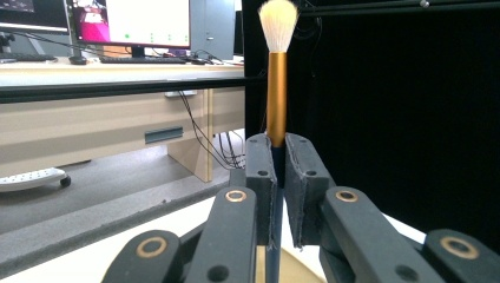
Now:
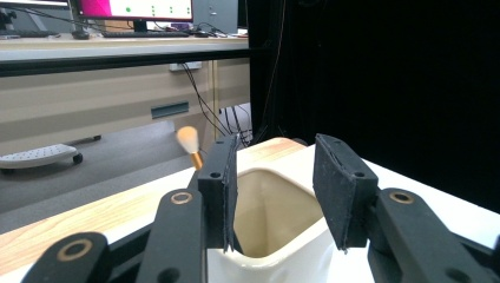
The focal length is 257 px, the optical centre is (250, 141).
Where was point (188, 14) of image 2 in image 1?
[185, 42]
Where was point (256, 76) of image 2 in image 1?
[251, 104]
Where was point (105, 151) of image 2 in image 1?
[95, 174]
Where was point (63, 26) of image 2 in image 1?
[61, 50]
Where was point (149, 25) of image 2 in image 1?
[146, 51]
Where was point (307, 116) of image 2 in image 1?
hidden
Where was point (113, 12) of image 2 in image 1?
[112, 38]
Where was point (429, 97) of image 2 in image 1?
[420, 130]
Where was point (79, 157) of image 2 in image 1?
[67, 180]
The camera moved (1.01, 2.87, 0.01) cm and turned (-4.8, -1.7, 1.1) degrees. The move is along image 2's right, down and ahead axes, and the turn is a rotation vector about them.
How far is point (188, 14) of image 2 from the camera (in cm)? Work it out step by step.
Same point in image 1: (185, 42)
Lens distortion: small
Corrected for the turn = (185, 42) rotated by (4.8, 1.7, -1.1) degrees = (189, 18)
Disparity in y = 18 - 14 = 4 px, too small to triangulate
Estimated depth ≈ 153.4 cm
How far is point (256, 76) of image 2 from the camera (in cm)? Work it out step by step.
Same point in image 1: (251, 104)
Lens distortion: small
Corrected for the turn = (251, 104) rotated by (4.8, 1.7, -1.1) degrees = (258, 82)
Disparity in y = 82 - 76 = 6 px, too small to triangulate
Estimated depth ≈ 125.8 cm
